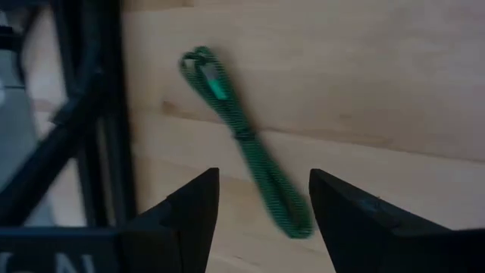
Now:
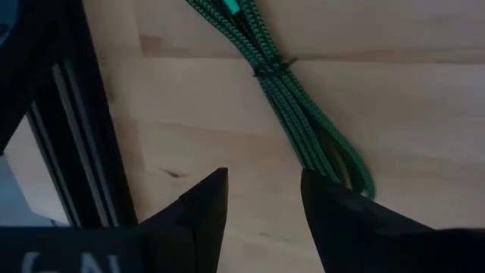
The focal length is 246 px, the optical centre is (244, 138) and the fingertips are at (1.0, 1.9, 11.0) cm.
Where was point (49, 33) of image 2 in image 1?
[102, 97]
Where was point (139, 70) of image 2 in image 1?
[158, 123]
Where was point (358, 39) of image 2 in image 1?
[300, 121]
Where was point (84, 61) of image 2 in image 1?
[120, 114]
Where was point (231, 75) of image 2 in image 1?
[219, 136]
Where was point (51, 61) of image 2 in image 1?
[99, 114]
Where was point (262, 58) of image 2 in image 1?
[238, 128]
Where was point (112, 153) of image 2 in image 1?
[128, 180]
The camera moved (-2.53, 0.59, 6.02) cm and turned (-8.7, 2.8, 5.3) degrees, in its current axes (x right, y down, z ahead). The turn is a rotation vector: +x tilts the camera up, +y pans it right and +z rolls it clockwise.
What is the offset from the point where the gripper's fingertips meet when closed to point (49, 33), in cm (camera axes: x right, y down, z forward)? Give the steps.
Same point in image 1: (102, 97)
Lens distortion: small
Without the rotation = (102, 97) rotated by (8.7, -2.8, -5.3) degrees = (75, 70)
Disparity in y = 70 - 33 = 37 px
Pixels from centre = 70 - 138 = -68 px
Depth = (focal length * move down - pixels from centre * move ahead) / disparity = (246 * 0.59 - (-68) * 6.02) / 37 = (145.14 - (-409.36)) / 37 = 554.5 / 37 = 15.0 cm
Right of the camera = (x - centre x) * depth / focal length = (49 - 244) * 15.0 / 246 = -11.9 cm
Down from the camera = (y - centre y) * depth / focal length = (33 - 138) * 15.0 / 246 = -6.4 cm
From the fingertips = (right, down, depth) - fingertips = (-11.9, -6.4, 15.0) - (1.0, 1.9, 11.0) = (-12.9, -8.3, 4.0) cm
Between the fingers? no
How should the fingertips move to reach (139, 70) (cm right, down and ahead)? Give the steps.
Same point in image 1: (158, 123)
Lens distortion: small
Without the rotation = (158, 123) rotated by (8.7, -2.8, -5.3) degrees = (140, 93)
Disparity in y = 93 - 70 = 23 px
Pixels from centre = 93 - 138 = -45 px
Depth = (focal length * move down - pixels from centre * move ahead) / disparity = (246 * 0.59 - (-45) * 6.02) / 23 = (145.14 - (-270.9)) / 23 = 416.04 / 23 = 18.1 cm
Right of the camera = (x - centre x) * depth / focal length = (139 - 244) * 18.1 / 246 = -7.7 cm
Down from the camera = (y - centre y) * depth / focal length = (70 - 138) * 18.1 / 246 = -5.0 cm
From the fingertips = (right, down, depth) - fingertips = (-7.7, -5.0, 18.1) - (1.0, 1.9, 11.0) = (-8.7, -6.9, 7.1) cm
Between the fingers? no
